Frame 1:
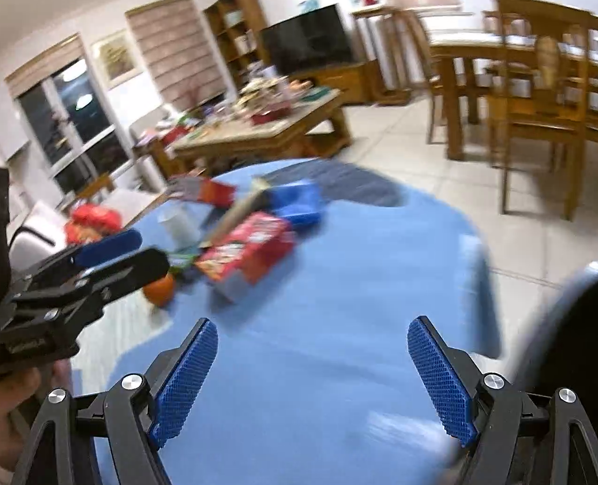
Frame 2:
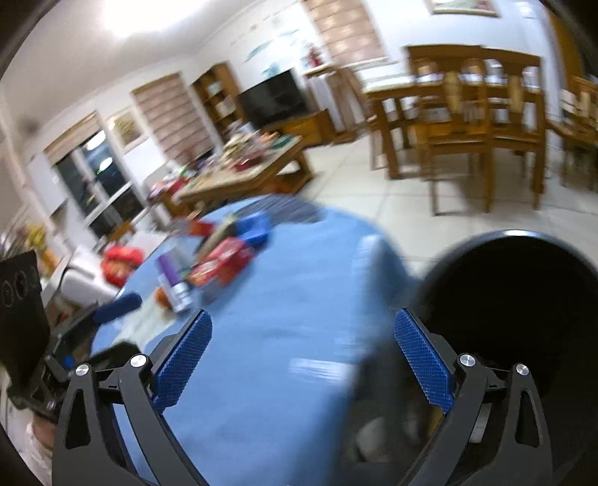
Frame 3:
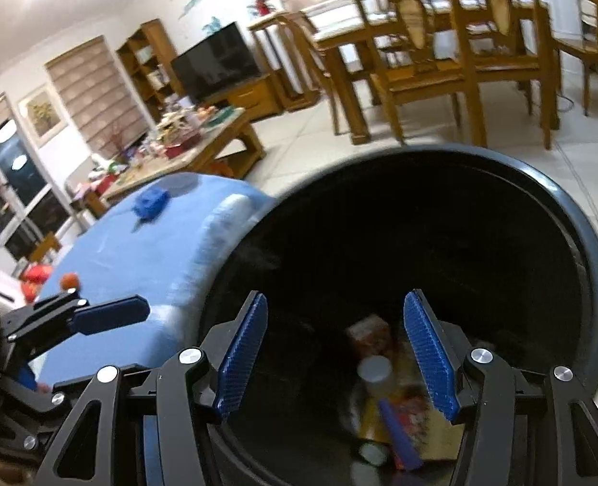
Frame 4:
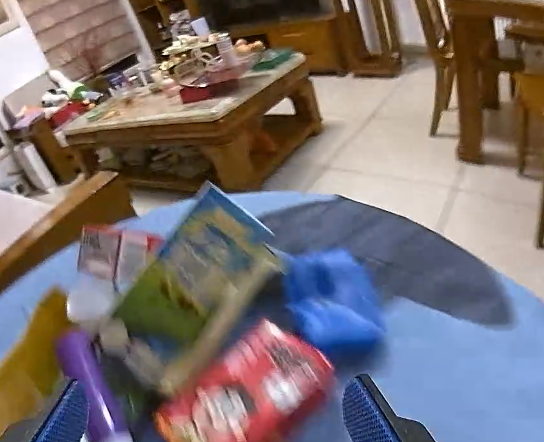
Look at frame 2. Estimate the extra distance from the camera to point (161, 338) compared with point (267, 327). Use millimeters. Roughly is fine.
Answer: Estimated 51 mm.
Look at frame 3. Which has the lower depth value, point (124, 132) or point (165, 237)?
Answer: Point (165, 237) is closest.
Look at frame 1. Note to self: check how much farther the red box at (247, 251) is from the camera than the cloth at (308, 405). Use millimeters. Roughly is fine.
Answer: Estimated 101 mm.
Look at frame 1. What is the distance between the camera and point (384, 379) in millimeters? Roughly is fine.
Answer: It's about 169 mm away.
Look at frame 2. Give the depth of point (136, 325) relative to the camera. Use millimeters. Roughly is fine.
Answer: 334 mm, roughly.
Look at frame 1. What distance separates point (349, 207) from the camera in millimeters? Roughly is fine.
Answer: It's 316 mm away.
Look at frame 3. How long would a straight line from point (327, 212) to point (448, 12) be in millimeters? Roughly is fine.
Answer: I'd say 1329 mm.
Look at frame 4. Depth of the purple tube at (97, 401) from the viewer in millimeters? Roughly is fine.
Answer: Roughly 192 mm.
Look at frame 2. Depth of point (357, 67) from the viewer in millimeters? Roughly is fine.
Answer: It's 2407 mm away.
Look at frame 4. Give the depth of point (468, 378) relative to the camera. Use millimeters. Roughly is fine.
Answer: Depth: 193 mm.
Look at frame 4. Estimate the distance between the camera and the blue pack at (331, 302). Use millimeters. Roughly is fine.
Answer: Estimated at 246 mm.
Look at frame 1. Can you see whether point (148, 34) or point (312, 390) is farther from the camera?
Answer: Point (148, 34) sits farther back.
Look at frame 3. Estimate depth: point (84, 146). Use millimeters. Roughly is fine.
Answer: Around 3105 mm.
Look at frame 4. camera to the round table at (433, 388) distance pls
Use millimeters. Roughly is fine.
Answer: Roughly 195 mm.
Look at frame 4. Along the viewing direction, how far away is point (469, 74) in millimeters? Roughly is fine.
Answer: Depth: 1450 mm.
